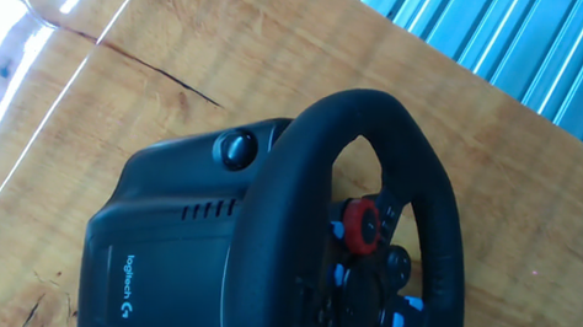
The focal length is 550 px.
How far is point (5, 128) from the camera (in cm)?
50.0
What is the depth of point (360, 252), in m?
0.343
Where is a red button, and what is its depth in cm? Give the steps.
Location: (360, 212)
Edge pixels: (361, 199), (361, 253)
Span in the image = 253 - 199 = 54 px
Physical span ≈ 3.3 cm
Distance from the camera = focal length × physical span / span in the image = 550 × 3.3 / 54 = 33.6 cm
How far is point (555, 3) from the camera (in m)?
0.589
